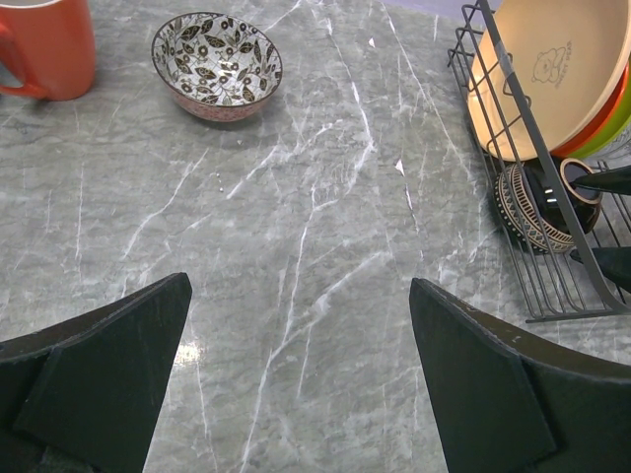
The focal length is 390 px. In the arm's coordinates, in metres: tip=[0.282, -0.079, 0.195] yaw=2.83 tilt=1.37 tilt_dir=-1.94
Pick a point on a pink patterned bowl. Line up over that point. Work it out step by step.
Pink patterned bowl: at (220, 68)
Going straight down, the gripper lands at: (241, 361)
Error right in the picture ≈ -0.054 m
Error up in the picture ≈ 0.288 m
Picture right, in the arm's axes = (cos(yaw), sin(yaw)) = (cos(2.83), sin(2.83)) = (-0.952, 0.307)
Picture up, in the arm's axes = (-sin(yaw), cos(yaw)) = (-0.307, -0.952)
Move = error right · picture right + error up · picture up = -0.054 · (-0.952, 0.307) + 0.288 · (-0.307, -0.952) = (-0.037, -0.291) m
Goal = tip + move = (0.282, -0.079) + (-0.037, -0.291) = (0.245, -0.370) m
Length of the move = √((-0.037)² + (-0.291)²) = 0.293 m
Lined up before moving (within 0.02 m)? 0.293 ≥ 0.02, so no
